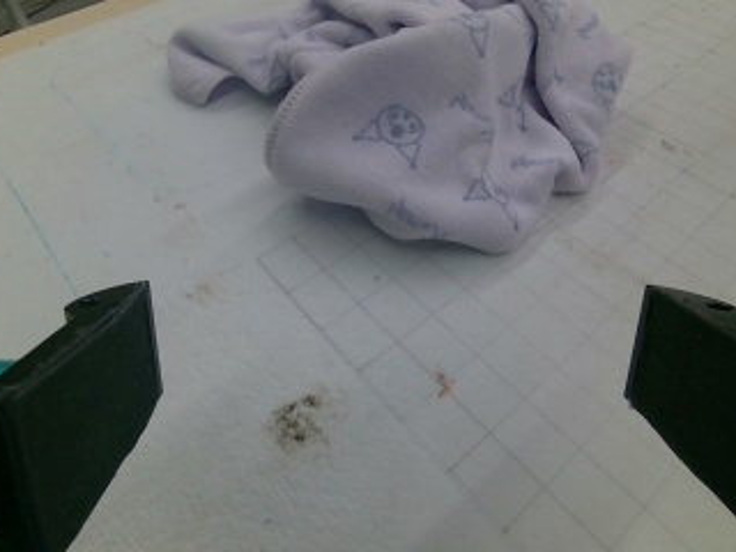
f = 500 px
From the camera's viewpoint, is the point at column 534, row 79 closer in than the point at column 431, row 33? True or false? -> false
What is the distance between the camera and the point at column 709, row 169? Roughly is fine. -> 26 centimetres
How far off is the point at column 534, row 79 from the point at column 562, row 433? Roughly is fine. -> 17 centimetres
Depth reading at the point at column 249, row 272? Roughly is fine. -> 22 centimetres
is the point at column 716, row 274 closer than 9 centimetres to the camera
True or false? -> false
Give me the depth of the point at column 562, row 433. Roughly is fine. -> 18 centimetres
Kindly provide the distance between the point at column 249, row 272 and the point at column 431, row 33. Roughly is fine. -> 13 centimetres
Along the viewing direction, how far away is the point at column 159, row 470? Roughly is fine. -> 17 centimetres
